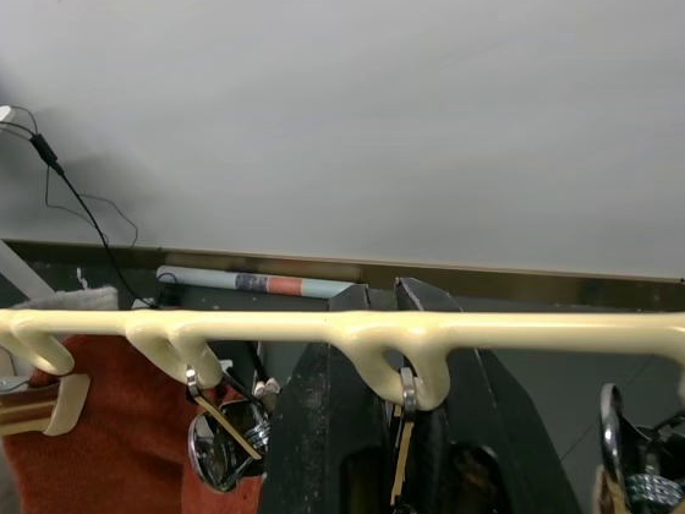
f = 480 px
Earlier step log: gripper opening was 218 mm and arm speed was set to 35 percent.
Work out which of point (135,465) and point (494,386) is closer to the camera.
point (494,386)

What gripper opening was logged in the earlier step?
The logged gripper opening was 218 mm.

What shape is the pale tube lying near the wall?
It is a long, thin cylinder.

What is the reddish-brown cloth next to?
The reddish-brown cloth is next to a black object that sits to its right.

Depth estimate for the bar @ (537,332), please. Report lengths in inches. Number only.
2.4

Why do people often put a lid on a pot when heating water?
A lid traps heat and steam, so the water boils sooner.

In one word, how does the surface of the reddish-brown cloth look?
Fuzzy

does the small metal clip @ (405,446) sit further than 2 inches away from the lens
Reply YES or NO.
YES

